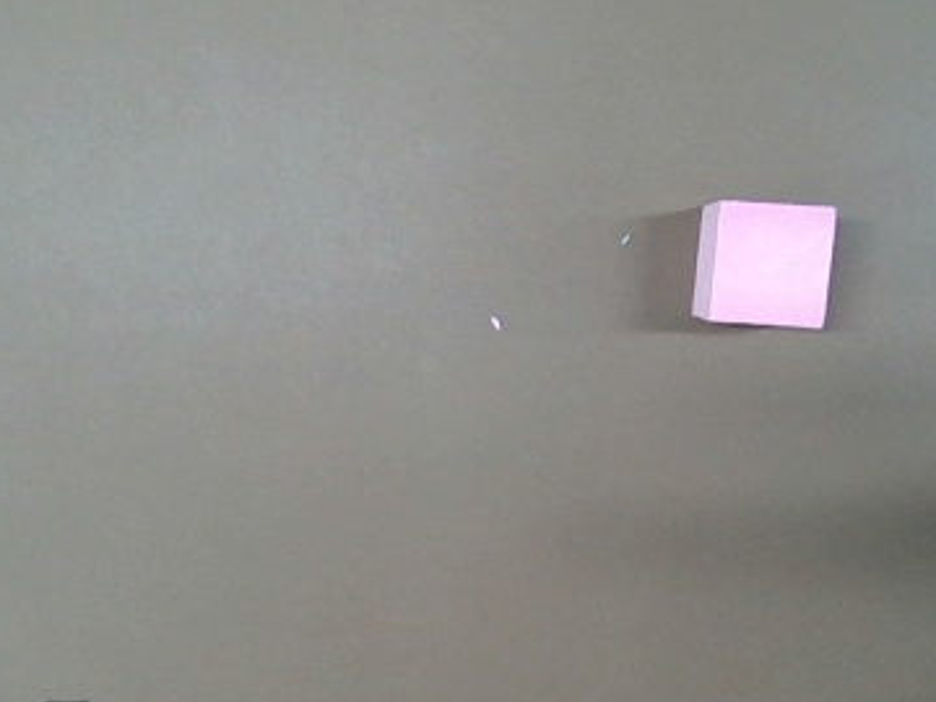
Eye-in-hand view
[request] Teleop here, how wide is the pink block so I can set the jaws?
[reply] 6.7 centimetres.
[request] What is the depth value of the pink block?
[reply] 52.2 centimetres.
